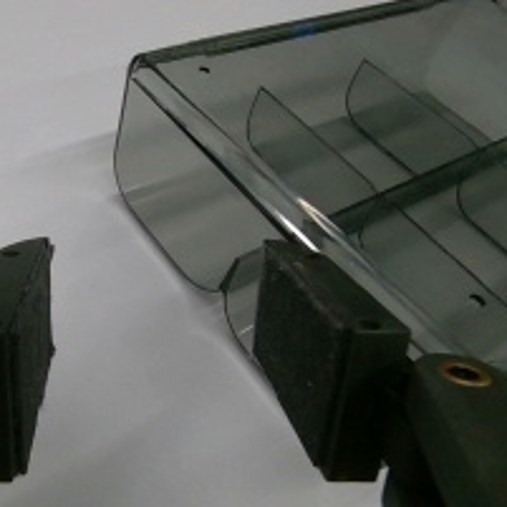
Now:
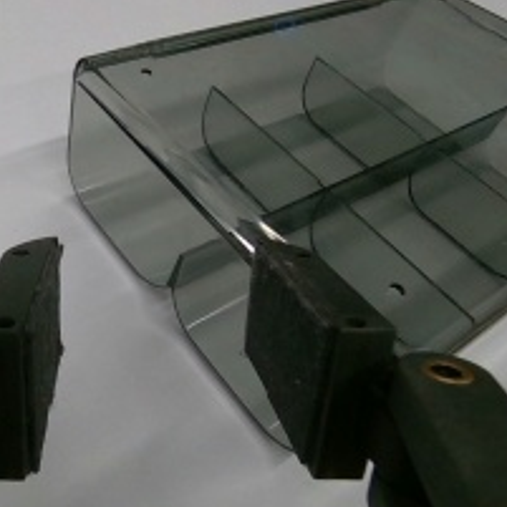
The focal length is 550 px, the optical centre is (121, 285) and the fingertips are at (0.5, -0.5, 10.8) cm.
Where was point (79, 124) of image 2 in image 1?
[130, 121]
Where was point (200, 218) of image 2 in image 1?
[261, 218]
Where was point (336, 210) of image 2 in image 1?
[391, 214]
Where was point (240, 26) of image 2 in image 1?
[291, 26]
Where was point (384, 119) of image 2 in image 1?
[432, 124]
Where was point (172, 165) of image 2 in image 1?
[231, 163]
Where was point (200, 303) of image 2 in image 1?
[250, 308]
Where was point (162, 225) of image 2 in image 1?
[212, 227]
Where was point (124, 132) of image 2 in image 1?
[181, 129]
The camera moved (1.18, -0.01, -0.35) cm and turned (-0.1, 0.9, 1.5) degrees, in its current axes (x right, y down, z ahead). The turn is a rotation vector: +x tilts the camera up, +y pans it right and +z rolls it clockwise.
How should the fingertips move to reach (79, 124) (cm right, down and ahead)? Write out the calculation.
In image 1: (130, 121)
Lens distortion: small
Without the rotation = (130, 121) rotated by (0.1, -0.9, -1.5) degrees = (117, 120)
Shift in x = 117 − 79 = 38 px
Pixels from centre = 117 − 121 = -4 px
Depth = (focal length × move right − pixels from centre × move ahead) ÷ shift = (550 × 1.18 − (-4) × (-0.35)) ÷ 38 = (649 − 1.4) ÷ 38 = 647.6 ÷ 38 = 17.0 cm
Right of the camera = (x − centre x) × depth ÷ focal length = (79 − 121) × 17.0 ÷ 550 = -1.3 cm
Down from the camera = (y − centre y) × depth ÷ focal length = (124 − 285) × 17.0 ÷ 550 = -5.0 cm
Offset = (right, down, depth) − fingertips = (-1.3, -5.0, 17.0) − (0.5, -0.5, 10.8) = (-1.8, -4.5, 6.2) cm
Between the fingers? no
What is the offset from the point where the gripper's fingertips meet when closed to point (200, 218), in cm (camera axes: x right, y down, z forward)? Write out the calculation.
In image 1: (261, 218)
Lens distortion: small
Without the rotation = (261, 218) rotated by (0.1, -0.9, -1.5) degrees = (250, 214)
Shift in x = 250 − 200 = 50 px
Pixels from centre = 250 − 121 = 129 px
Depth = (focal length × move right − pixels from centre × move ahead) ÷ shift = (550 × 1.18 − 129 × (-0.35)) ÷ 50 = (649 − (-45.15)) ÷ 50 = 694.15 ÷ 50 = 13.9 cm
Right of the camera = (x − centre x) × depth ÷ focal length = (200 − 121) × 13.9 ÷ 550 = 2.0 cm
Down from the camera = (y − centre y) × depth ÷ focal length = (218 − 285) × 13.9 ÷ 550 = -1.7 cm
Offset = (right, down, depth) − fingertips = (2.0, -1.7, 13.9) − (0.5, -0.5, 10.8) = (1.5, -1.2, 3.1) cm
Between the fingers? no
